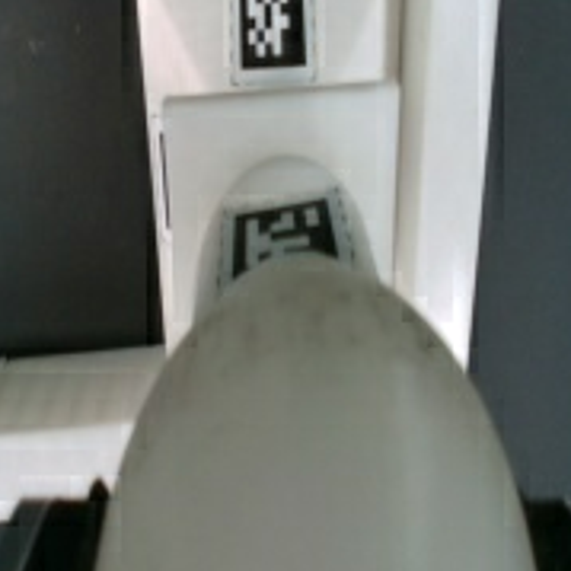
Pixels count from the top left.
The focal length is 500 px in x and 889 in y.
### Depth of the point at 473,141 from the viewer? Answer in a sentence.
Seen from the camera, the point at 473,141 lies at a depth of 16.1 cm.

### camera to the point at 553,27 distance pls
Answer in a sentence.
The camera sees the point at 553,27 at a depth of 18.5 cm.

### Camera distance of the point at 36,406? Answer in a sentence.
In camera coordinates, the point at 36,406 has a depth of 18.3 cm.

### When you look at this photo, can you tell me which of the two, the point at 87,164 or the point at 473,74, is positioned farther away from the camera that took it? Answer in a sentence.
Of the point at 87,164 and the point at 473,74, the camera is farther from the point at 87,164.

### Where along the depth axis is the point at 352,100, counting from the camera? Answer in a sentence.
Relative to the camera, the point at 352,100 sits at a depth of 12.0 cm.

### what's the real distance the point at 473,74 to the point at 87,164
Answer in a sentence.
From the point at 473,74 to the point at 87,164 it is 13.3 cm.

